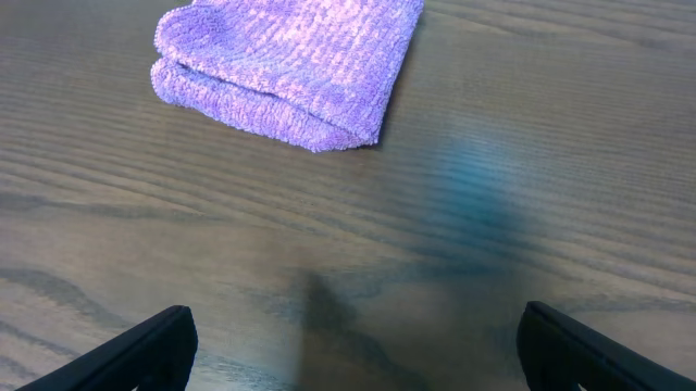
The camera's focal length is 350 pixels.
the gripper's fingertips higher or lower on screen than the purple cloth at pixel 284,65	Lower.
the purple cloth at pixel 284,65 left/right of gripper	Left.
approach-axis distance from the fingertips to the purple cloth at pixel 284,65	15.5 cm.
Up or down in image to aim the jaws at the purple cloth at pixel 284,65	Up.
